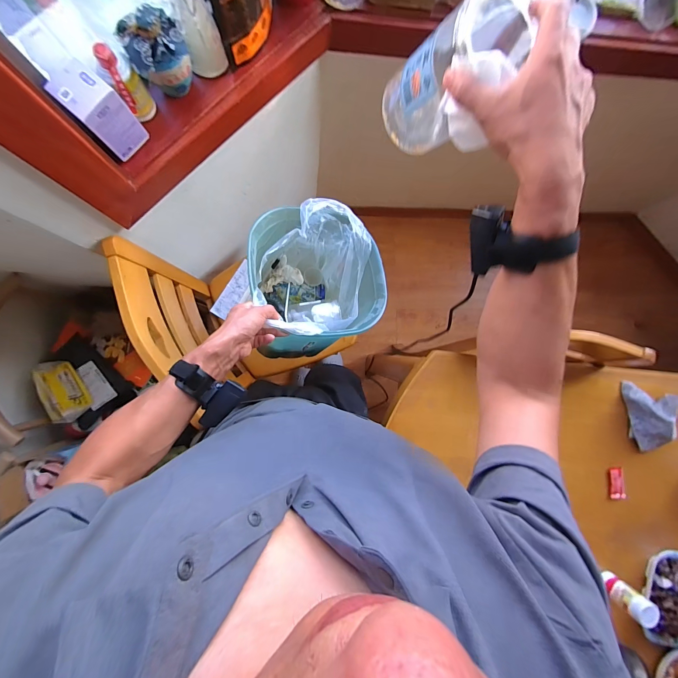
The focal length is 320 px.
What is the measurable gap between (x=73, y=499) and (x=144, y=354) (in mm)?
361

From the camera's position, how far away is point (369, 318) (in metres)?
0.61

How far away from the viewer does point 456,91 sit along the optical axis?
0.29 metres

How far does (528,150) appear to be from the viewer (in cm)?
27.4

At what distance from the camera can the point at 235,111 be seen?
2.029 ft

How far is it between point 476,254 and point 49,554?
434 mm

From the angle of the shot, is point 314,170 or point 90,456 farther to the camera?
point 314,170

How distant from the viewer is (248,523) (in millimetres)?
222

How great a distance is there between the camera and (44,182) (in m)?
0.46

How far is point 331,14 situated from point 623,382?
1.08 m

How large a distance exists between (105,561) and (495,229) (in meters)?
0.42

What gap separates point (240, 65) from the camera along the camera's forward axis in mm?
576

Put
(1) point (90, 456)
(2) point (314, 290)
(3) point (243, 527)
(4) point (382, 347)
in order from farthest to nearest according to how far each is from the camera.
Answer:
(4) point (382, 347) > (2) point (314, 290) > (1) point (90, 456) > (3) point (243, 527)

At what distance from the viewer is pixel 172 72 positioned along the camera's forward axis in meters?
0.51

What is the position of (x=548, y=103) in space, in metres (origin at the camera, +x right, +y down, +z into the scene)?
(0.172, -0.193, 0.264)

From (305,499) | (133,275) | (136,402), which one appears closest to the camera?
(305,499)

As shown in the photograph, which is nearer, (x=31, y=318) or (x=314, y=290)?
(x=314, y=290)

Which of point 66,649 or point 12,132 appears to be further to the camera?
point 12,132

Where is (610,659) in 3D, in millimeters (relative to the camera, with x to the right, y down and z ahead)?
(162, 191, 192)

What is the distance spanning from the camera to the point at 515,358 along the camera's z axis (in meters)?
0.33

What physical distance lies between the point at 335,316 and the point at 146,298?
39.8 centimetres

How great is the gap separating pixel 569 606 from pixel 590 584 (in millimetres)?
42

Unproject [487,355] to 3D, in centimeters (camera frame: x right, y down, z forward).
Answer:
(16.5, 1.9, 35.8)
